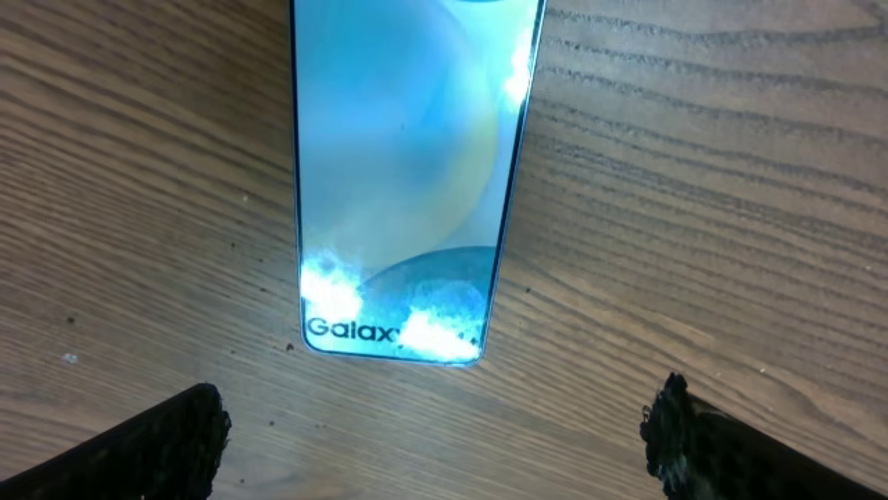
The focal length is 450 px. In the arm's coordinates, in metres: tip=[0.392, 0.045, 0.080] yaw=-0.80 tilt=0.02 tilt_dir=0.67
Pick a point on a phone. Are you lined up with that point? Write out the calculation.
Phone: at (414, 67)
Going straight down, the gripper lands at: (442, 253)
Gap right in the image ≈ -0.009 m
Gap up in the image ≈ 0.064 m
Image right, in the arm's axes = (cos(yaw), sin(yaw)) = (cos(-0.80), sin(-0.80)) = (0.697, -0.717)
Image up, in the arm's axes = (-sin(yaw), cos(yaw)) = (0.717, 0.697)
Move = gap right × image right + gap up × image up = -0.009 × (0.697, -0.717) + 0.064 × (0.717, 0.697) = (0.040, 0.051) m
Target = tip + move = (0.392, 0.045) + (0.040, 0.051) = (0.432, 0.096) m
Length of the move = √(0.040² + 0.051²) = 0.065 m
Lined up (within 0.02 m)? 0.065 ≥ 0.02, so no
